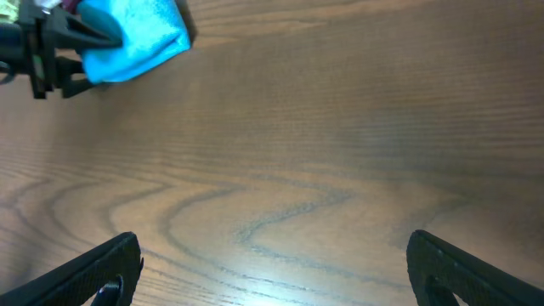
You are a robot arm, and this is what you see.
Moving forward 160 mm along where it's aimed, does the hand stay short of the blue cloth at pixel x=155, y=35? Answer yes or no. yes
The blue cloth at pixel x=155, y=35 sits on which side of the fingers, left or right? left
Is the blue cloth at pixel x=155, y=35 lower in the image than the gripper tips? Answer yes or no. no
